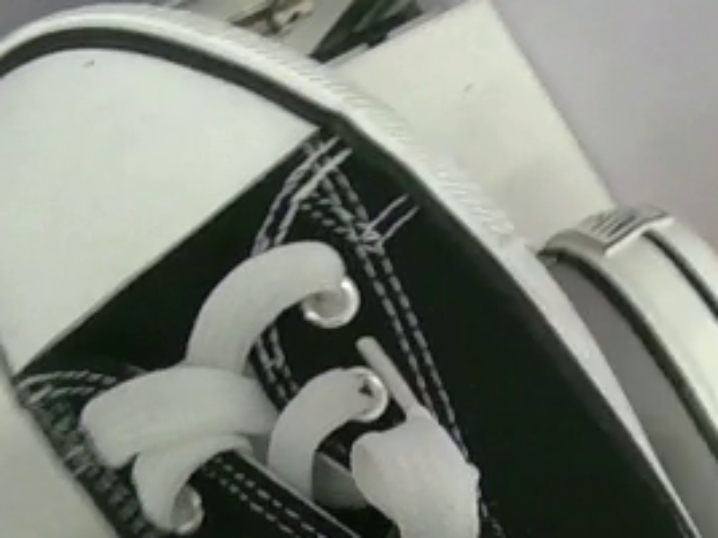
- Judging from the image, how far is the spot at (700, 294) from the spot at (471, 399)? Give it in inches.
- About 3.3 inches
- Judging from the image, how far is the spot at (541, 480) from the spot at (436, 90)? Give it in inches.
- About 6.1 inches
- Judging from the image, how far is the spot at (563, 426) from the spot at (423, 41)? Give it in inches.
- About 6.4 inches
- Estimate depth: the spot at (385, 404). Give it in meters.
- About 0.148 meters
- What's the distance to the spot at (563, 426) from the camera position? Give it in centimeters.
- About 14.4 centimeters
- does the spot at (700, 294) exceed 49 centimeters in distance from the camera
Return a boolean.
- False
